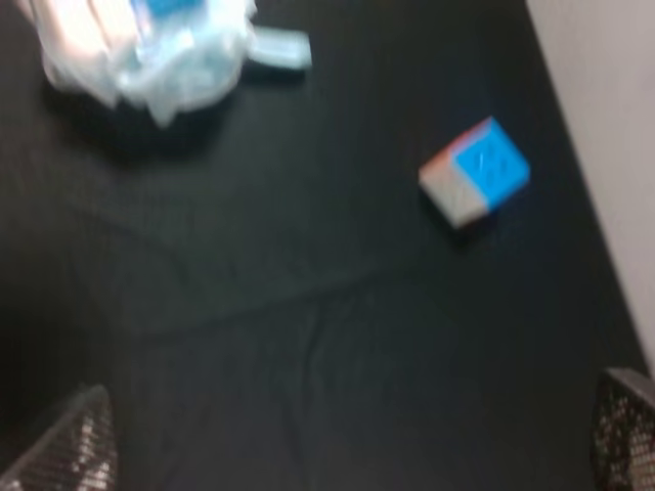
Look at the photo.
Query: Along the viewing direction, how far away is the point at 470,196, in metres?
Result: That's 0.511 metres.
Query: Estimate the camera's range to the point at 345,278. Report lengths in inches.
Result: Approximately 20.3 inches.
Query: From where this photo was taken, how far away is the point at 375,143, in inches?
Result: Somewhere near 21.9 inches.
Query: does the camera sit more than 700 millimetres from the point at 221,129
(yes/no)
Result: no
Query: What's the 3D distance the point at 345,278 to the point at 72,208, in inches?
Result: 8.6 inches
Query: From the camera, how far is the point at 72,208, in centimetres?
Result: 45.0 centimetres or so.
